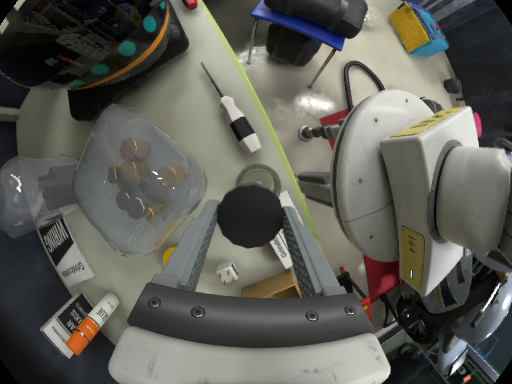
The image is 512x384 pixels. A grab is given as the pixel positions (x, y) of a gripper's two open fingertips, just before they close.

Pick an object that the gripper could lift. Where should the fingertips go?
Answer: [[215, 274], [241, 265]]

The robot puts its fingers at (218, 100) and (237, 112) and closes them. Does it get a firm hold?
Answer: No

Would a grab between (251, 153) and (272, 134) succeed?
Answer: No

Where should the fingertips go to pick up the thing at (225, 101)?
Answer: [[214, 111], [239, 97]]

